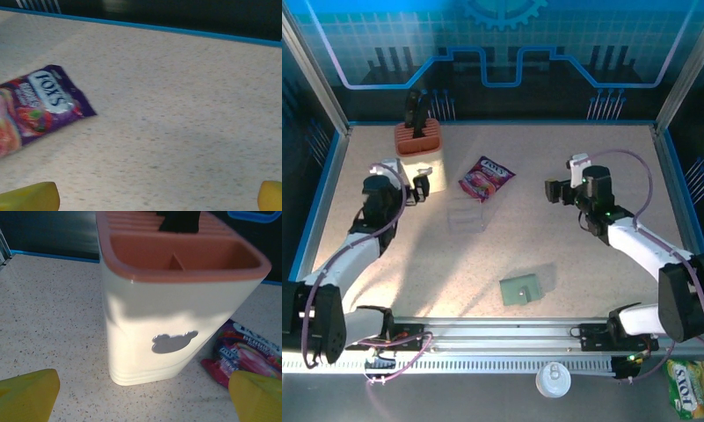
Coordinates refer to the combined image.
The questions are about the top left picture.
Is the pink-purple foil snack packet at x=28, y=109 on the gripper's right or left side? Easy: left.
Along the direction of approach, how far does the pink-purple foil snack packet at x=28, y=109 lie ahead of the tips? Around 7.1 inches forward.
